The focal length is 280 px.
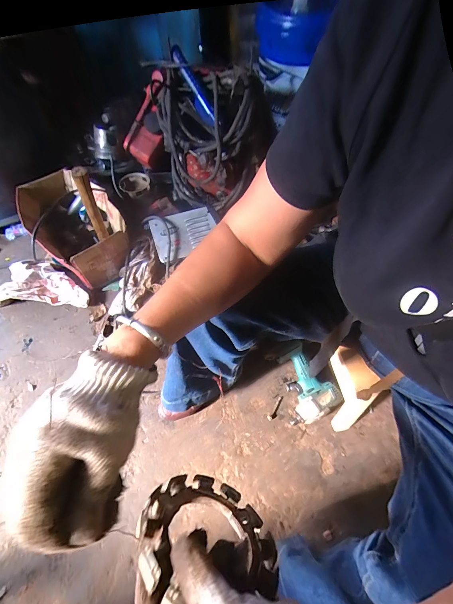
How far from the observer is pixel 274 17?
71.1 centimetres

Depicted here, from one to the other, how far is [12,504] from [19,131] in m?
1.252

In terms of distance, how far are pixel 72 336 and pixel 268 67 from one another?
95.2cm

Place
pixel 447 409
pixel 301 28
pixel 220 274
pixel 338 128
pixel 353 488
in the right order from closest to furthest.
pixel 338 128 < pixel 220 274 < pixel 447 409 < pixel 353 488 < pixel 301 28

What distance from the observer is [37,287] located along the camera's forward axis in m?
0.884

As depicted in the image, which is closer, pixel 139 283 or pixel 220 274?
pixel 220 274

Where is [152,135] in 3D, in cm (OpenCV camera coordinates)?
(-24.0, -53.5, 90.4)

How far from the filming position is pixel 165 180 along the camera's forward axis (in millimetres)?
1040

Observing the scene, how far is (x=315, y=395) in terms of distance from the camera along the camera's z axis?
0.702 meters

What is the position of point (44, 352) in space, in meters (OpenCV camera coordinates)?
(-0.532, 0.146, 0.820)

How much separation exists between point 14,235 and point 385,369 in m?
1.230

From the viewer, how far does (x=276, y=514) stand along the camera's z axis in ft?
2.042

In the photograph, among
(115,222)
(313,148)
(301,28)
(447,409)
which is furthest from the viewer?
(115,222)

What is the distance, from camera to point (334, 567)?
47.6 centimetres

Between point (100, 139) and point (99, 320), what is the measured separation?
2.118 ft

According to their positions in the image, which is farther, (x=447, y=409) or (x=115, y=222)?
(x=115, y=222)

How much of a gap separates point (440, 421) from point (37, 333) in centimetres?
98.2

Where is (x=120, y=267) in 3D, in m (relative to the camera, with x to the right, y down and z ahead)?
(-0.356, -0.114, 0.941)

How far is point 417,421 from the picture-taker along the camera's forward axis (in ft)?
1.231

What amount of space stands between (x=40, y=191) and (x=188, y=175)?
49.4 cm

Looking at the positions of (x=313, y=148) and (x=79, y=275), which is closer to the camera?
(x=313, y=148)

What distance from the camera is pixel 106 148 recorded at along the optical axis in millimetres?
1005

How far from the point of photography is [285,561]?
0.462 meters
